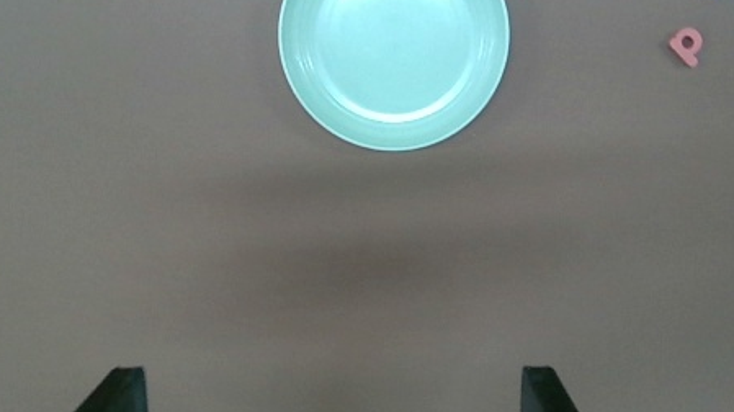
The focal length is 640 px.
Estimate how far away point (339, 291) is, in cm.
61.1
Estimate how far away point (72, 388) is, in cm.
63.7
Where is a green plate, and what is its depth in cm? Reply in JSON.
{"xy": [394, 20], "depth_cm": 55.7}
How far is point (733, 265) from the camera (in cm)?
59.7
